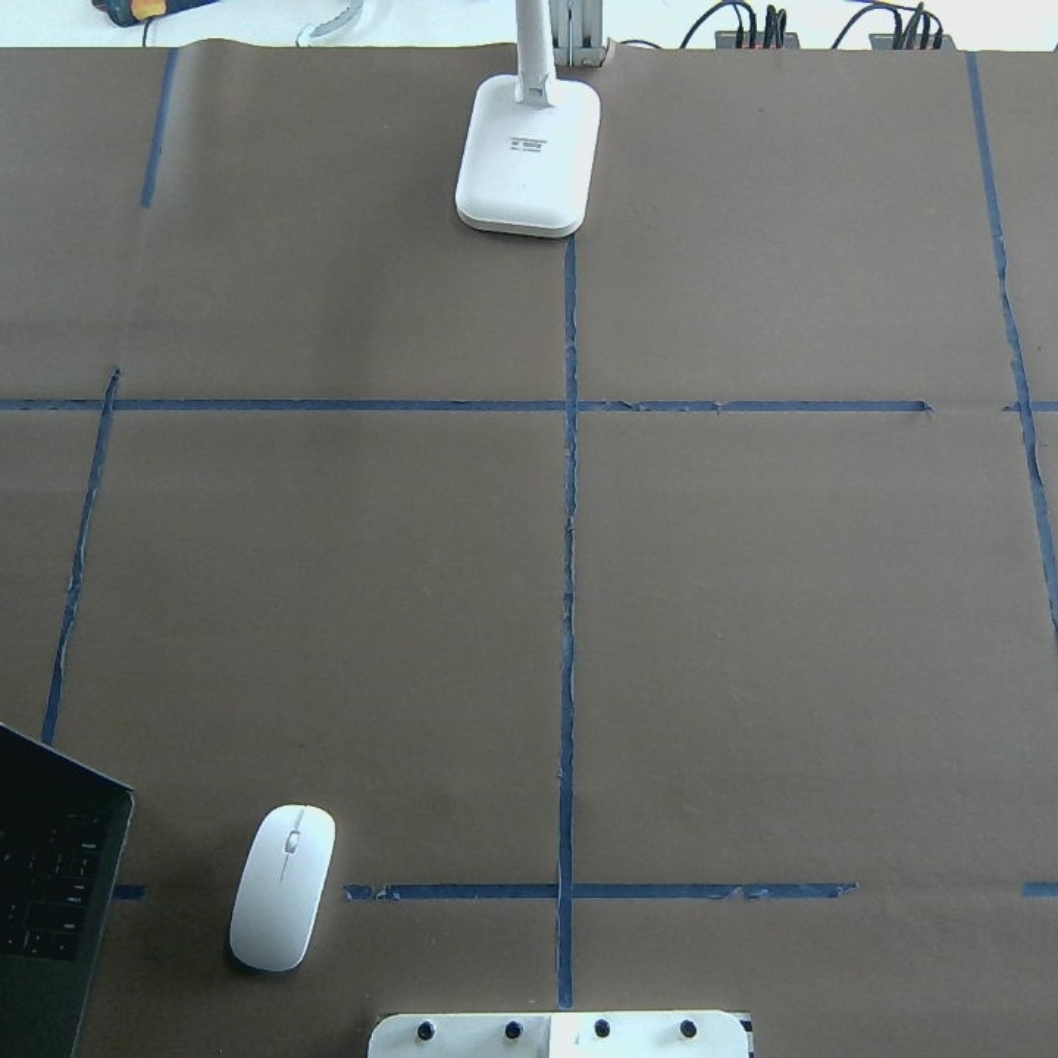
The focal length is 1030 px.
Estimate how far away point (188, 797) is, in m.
0.779
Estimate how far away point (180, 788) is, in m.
0.782
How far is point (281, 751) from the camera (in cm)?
79.3
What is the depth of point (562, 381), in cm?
90.6
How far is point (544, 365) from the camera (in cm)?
91.2
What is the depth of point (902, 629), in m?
0.829
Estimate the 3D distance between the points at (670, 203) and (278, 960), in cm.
72.8
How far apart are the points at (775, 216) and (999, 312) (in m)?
0.224
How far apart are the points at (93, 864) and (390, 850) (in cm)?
21.6
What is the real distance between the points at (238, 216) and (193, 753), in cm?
50.3
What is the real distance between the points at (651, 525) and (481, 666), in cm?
18.3
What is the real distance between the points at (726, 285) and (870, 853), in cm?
50.4
